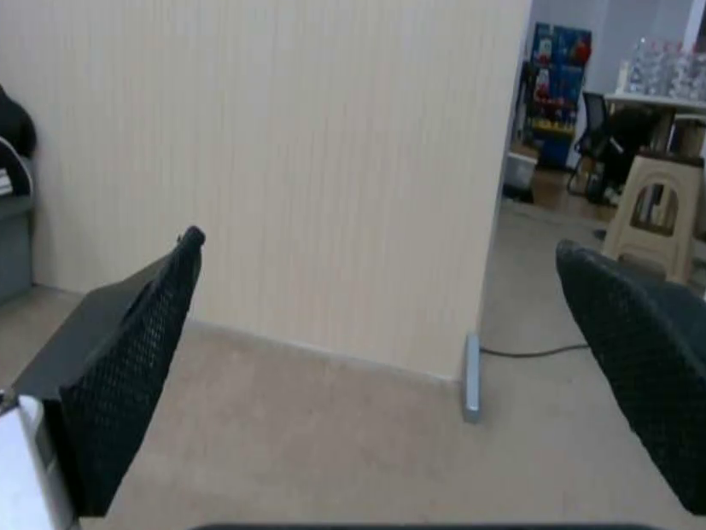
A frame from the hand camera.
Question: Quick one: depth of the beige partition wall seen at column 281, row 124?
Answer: The beige partition wall seen at column 281, row 124 sits about 39.2 inches away.

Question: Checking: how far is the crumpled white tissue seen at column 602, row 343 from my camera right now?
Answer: I don't see any crumpled white tissue in this image.

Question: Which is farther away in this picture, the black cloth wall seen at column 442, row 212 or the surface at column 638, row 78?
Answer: I don't see any black cloth wall in this image.

